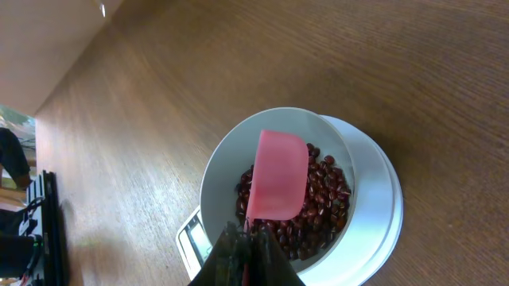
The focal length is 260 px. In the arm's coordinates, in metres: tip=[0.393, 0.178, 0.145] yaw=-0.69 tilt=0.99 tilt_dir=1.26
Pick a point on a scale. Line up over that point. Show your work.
Scale: pixel (358, 257)
Where the gripper would land: (327, 252)
Gap right in the picture ≈ 0.018 m
Gap up in the picture ≈ -0.003 m
Picture right, in the arm's axes = (cos(yaw), sin(yaw)) = (cos(-0.69), sin(-0.69)) = (0.771, -0.637)
Picture up, in the arm's axes = (-sin(yaw), cos(yaw)) = (0.637, 0.771)
Move = gap right × picture right + gap up × picture up = 0.018 × (0.771, -0.637) + (-0.003) × (0.637, 0.771) = (0.012, -0.014) m
Target = tip + move = (0.393, 0.178) + (0.012, -0.014) = (0.405, 0.164) m
Length of the move = √(0.012² + (-0.014)²) = 0.018 m
Lined up before moving (within 0.02 m)? 0.018 < 0.02, so yes
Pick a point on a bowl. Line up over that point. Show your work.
Bowl: pixel (297, 121)
Where the gripper would land: (327, 252)
Gap right in the picture ≈ -0.005 m
Gap up in the picture ≈ 0.092 m
Picture right, in the arm's axes = (cos(yaw), sin(yaw)) = (cos(-0.69), sin(-0.69)) = (0.771, -0.637)
Picture up, in the arm's axes = (-sin(yaw), cos(yaw)) = (0.637, 0.771)
Move = gap right × picture right + gap up × picture up = -0.005 × (0.771, -0.637) + 0.092 × (0.637, 0.771) = (0.055, 0.074) m
Target = tip + move = (0.393, 0.178) + (0.055, 0.074) = (0.448, 0.252) m
Length of the move = √(0.055² + 0.074²) = 0.092 m
Lined up before moving (within 0.02 m)? 0.092 ≥ 0.02, so no
